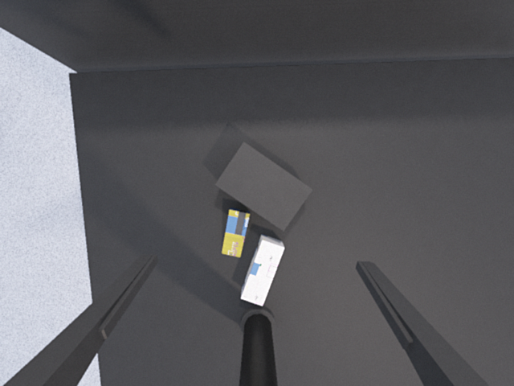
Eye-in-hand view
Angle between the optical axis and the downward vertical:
4°
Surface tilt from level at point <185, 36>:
90°
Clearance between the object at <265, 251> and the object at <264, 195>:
4 cm
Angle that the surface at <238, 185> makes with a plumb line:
90°
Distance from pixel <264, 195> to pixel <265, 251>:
13 cm
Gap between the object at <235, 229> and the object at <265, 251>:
3 cm
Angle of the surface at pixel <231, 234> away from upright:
73°
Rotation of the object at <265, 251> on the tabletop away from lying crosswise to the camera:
70°
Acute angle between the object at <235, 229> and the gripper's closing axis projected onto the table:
79°
